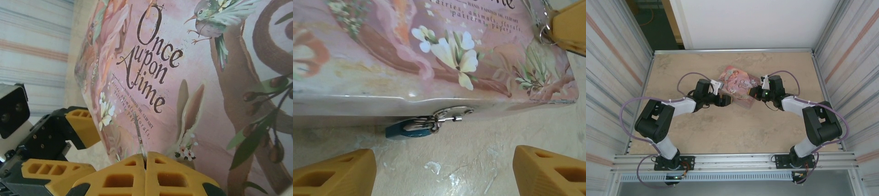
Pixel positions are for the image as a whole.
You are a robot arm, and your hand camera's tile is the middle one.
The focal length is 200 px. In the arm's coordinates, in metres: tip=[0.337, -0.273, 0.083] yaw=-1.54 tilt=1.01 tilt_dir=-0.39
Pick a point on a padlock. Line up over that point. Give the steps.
Padlock: pixel (406, 130)
Going straight down, the gripper lands at: (392, 161)
Gap right in the image ≈ -0.010 m, after correcting for the viewing angle (in raw pixels, the point is right of the landing spot)
Gap up in the image ≈ 0.014 m
Image right, in the arm's axes = (cos(yaw), sin(yaw)) = (cos(-1.54), sin(-1.54)) = (0.031, -1.000)
Image up, in the arm's axes = (-sin(yaw), cos(yaw)) = (1.000, 0.031)
Move = gap right * image right + gap up * image up = -0.010 * (0.031, -1.000) + 0.014 * (1.000, 0.031) = (0.014, 0.010) m
Target = tip + move = (0.337, -0.273) + (0.014, 0.010) = (0.351, -0.263) m
Length of the move = sqrt(0.014^2 + 0.010^2) = 0.017 m
Lined up to begin with (within 0.02 m)? 0.017 < 0.02, so yes
